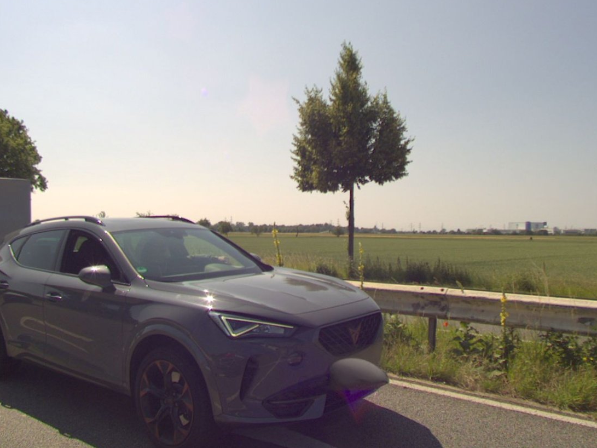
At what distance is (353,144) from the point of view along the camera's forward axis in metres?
22.2

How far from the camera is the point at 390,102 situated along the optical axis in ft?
76.5

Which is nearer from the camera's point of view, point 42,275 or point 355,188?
point 42,275

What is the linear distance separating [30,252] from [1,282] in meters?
0.37

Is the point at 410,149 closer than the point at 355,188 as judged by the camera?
Yes

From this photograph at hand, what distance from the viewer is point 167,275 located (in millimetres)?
4334

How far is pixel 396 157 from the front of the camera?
22.1 m

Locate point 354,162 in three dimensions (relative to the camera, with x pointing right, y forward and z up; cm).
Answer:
(219, 2209, 240)

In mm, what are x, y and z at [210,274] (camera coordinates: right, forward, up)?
(-717, 4385, -392)

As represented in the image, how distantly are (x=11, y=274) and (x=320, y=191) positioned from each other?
61.5ft

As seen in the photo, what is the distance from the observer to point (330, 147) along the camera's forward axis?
74.0 feet

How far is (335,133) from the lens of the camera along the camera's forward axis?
23415 millimetres

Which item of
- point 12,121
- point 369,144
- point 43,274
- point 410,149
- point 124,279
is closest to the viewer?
point 124,279

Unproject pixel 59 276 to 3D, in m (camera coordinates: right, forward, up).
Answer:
(-2.28, 5.02, -0.49)

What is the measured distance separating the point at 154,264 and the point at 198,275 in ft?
5.71

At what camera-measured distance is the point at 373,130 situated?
23.8 meters

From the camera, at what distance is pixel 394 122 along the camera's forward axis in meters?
23.3

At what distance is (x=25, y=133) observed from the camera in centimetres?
4410

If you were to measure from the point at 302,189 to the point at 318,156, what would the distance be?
2.13 meters

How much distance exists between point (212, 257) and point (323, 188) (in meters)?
17.2

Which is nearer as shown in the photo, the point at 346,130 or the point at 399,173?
the point at 346,130

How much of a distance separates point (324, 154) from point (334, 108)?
74.1 inches

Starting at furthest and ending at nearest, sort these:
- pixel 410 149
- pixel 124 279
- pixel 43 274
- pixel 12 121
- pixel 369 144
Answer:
pixel 12 121 > pixel 369 144 > pixel 410 149 > pixel 43 274 > pixel 124 279
